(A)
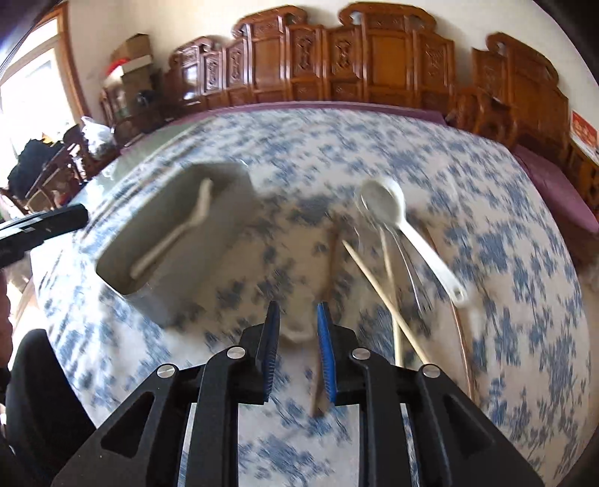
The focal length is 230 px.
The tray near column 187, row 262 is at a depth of 0.196 m.
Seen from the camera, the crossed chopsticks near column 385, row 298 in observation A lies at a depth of 0.185 m.
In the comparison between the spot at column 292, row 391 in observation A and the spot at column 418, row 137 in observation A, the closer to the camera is the spot at column 292, row 391 in observation A.
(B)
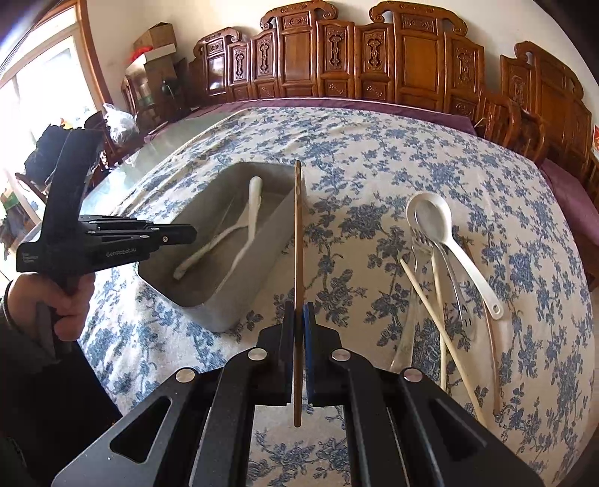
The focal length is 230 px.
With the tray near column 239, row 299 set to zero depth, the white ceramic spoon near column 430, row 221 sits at 0.035 m.
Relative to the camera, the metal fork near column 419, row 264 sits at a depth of 0.225 m.
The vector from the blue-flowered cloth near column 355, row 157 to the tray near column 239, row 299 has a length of 0.316 m.
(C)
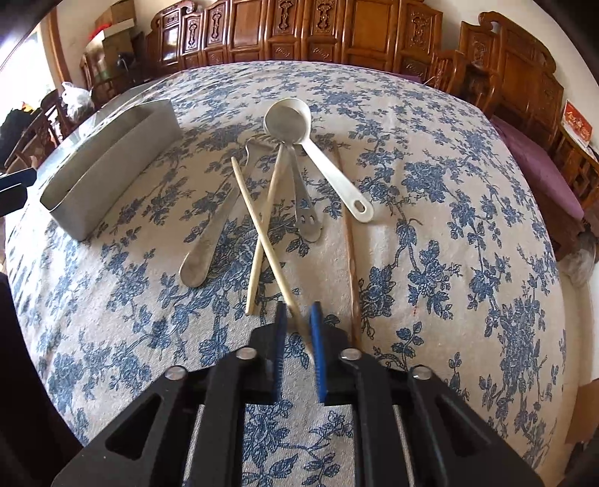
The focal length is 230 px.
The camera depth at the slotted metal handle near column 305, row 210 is 0.173 m.
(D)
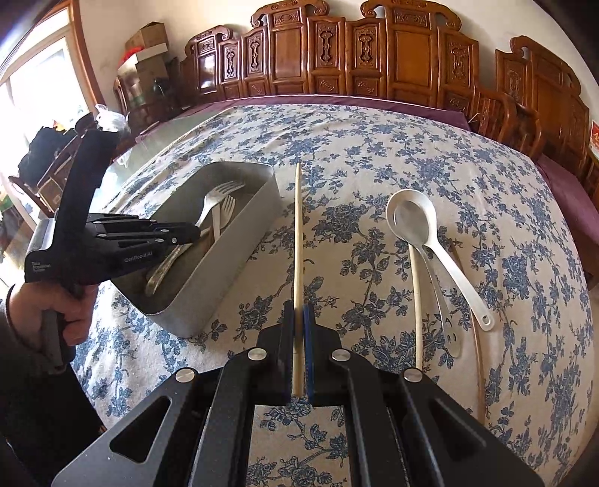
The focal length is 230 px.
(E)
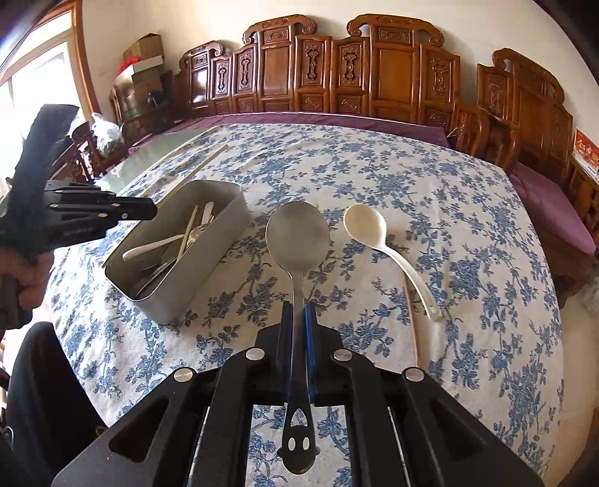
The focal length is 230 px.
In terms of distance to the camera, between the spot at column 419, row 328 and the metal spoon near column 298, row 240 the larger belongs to the spot at column 419, row 328.
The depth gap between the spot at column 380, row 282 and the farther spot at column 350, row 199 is 0.105 m.
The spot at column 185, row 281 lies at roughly 0.232 m from the camera.
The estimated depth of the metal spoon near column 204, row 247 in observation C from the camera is 0.152 m.
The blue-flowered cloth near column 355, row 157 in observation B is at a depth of 0.377 m.
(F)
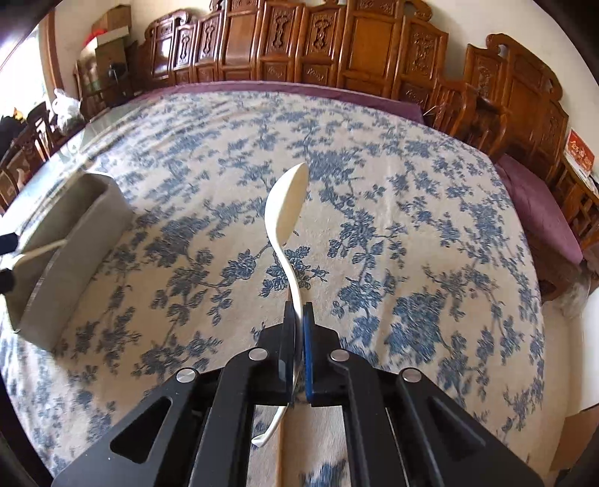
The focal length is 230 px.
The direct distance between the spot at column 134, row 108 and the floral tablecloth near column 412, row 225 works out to 0.850 m.
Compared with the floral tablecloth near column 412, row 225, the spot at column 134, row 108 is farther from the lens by 0.287 m.
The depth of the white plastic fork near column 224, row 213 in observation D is 0.272 m.
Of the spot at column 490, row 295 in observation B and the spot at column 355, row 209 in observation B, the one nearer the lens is the spot at column 490, row 295 in observation B.
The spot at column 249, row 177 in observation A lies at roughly 0.264 m from the camera.
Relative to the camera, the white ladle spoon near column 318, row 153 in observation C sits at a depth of 0.176 m.
